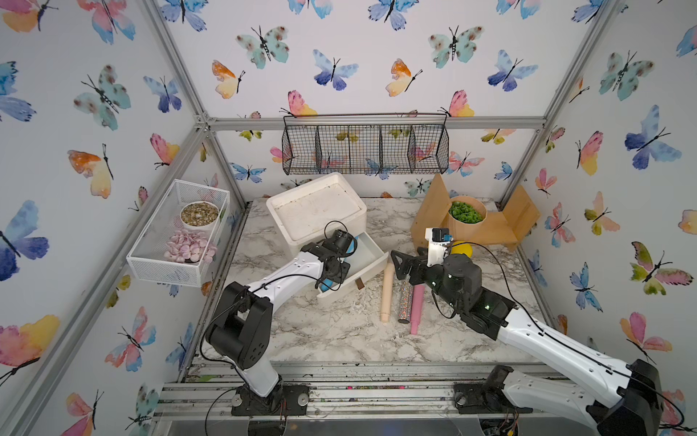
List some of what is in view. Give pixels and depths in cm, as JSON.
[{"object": "white bowl of seeds", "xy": [196, 214], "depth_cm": 73.5}, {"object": "pink flower petals pile", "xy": [185, 246], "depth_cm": 63.7}]
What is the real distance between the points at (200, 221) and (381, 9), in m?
0.74
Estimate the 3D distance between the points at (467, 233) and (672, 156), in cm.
49.7
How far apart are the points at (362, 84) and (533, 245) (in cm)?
88.4
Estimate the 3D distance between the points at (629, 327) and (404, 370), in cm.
58.0
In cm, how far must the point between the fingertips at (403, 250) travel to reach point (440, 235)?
14.2
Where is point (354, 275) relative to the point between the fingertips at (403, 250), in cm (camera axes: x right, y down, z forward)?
-13.4, 8.4, 10.4
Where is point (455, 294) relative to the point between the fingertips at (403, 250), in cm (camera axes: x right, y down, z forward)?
8.4, 8.2, -15.6
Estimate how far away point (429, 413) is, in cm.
74.3
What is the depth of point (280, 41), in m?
0.79
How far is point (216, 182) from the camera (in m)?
1.07
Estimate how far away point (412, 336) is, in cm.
86.3
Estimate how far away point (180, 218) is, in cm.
70.4
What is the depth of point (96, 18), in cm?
59.5
